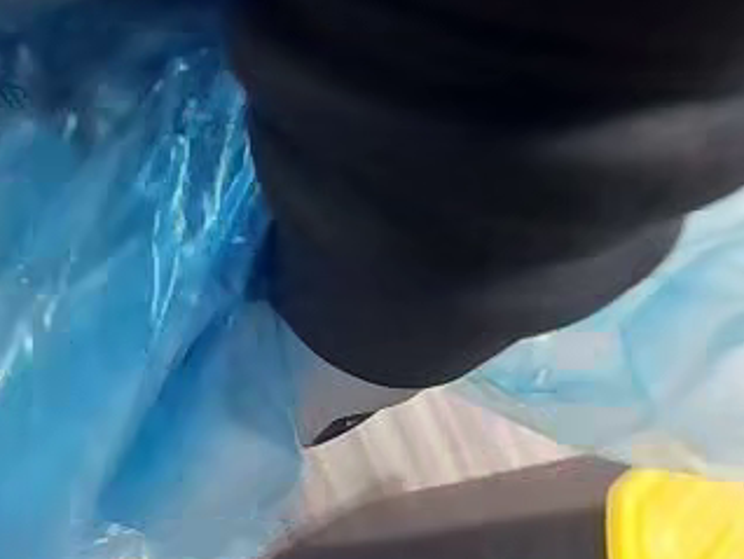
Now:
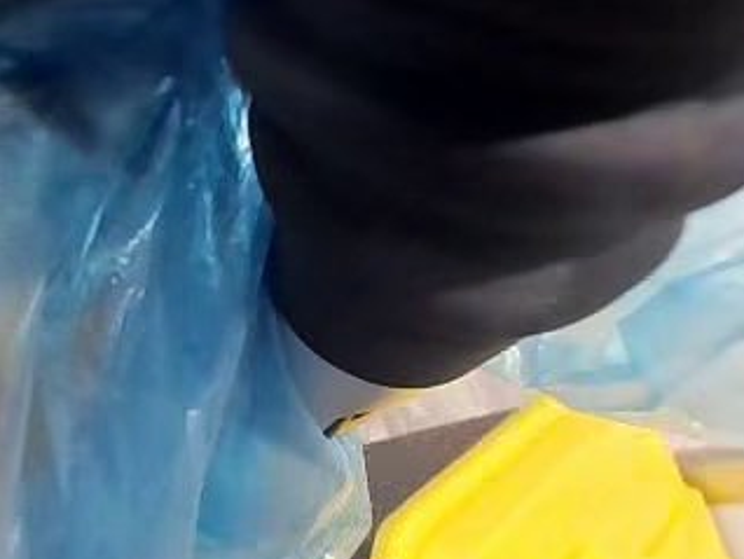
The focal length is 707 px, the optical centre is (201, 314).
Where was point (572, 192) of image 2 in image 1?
on the gripper
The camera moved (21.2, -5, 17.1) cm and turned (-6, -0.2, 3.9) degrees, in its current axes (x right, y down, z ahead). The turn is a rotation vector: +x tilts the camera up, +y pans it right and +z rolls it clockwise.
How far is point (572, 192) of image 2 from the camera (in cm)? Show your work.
Match in image 1: it moves with the camera, so can't triangulate
Estimated depth ~ 6.0 cm
